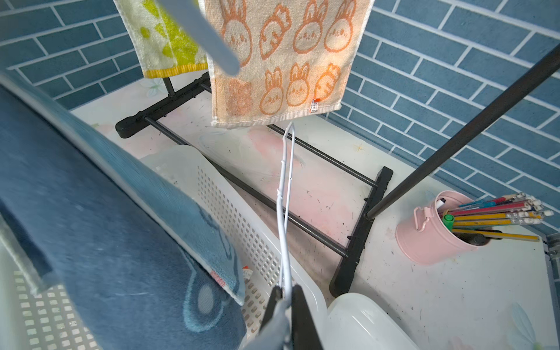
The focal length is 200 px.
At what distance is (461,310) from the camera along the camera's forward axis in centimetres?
35.3

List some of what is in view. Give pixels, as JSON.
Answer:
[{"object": "thin white wire hanger", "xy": [283, 211]}]

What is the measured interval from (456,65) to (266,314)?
0.544 metres

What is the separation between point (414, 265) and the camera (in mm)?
385

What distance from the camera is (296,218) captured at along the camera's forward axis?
404mm

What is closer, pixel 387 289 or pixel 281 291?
pixel 281 291

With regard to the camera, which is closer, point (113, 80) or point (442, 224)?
point (442, 224)

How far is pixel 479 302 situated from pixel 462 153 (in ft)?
0.979

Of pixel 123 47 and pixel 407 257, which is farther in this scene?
pixel 123 47

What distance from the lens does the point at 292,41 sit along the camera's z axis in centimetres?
26.8

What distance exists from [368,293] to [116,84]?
0.856m

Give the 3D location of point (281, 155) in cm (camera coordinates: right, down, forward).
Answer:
(-0.4, -6.2, 50.3)

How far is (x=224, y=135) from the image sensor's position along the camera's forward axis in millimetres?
517

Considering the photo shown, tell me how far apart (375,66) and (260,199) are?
409 mm

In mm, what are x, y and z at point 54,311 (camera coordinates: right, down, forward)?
(-283, 149, 243)

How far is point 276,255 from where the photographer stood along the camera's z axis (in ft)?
0.913

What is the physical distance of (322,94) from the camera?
0.355m

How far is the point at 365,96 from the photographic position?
0.534 meters
